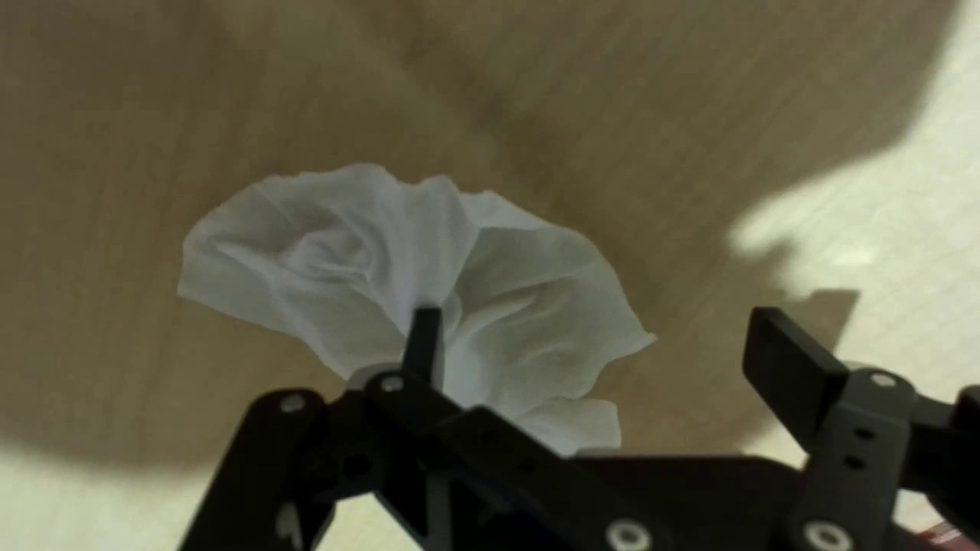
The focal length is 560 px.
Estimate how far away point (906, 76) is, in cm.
13.6
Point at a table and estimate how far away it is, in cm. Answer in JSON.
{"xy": [911, 229], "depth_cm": 16.0}
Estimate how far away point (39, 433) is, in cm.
23.3
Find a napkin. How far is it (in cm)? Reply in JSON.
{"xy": [498, 298], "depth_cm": 17.3}
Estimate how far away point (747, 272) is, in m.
0.170
